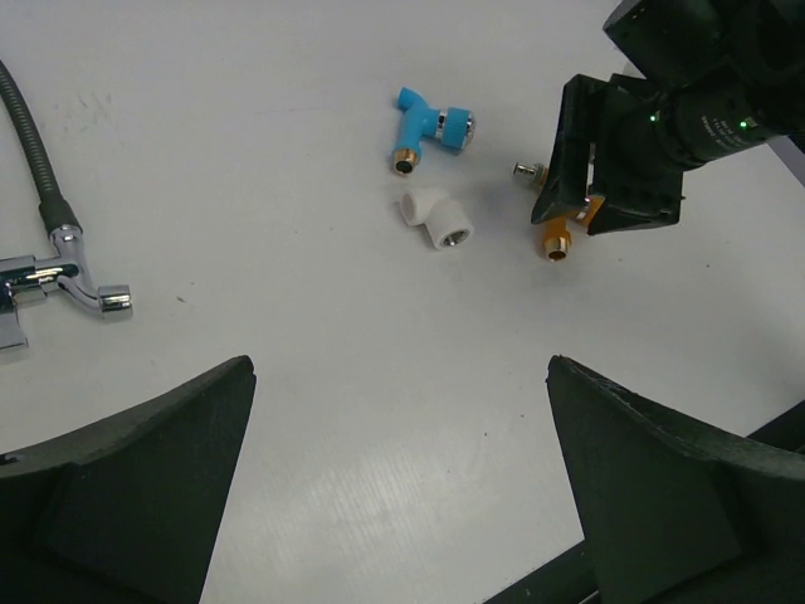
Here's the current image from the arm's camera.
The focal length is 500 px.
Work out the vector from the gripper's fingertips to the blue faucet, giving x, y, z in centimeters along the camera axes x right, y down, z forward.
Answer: 4.6, -19.7, 33.3
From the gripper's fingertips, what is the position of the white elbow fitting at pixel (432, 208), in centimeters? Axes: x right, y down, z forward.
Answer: 2.5, -10.5, 28.0
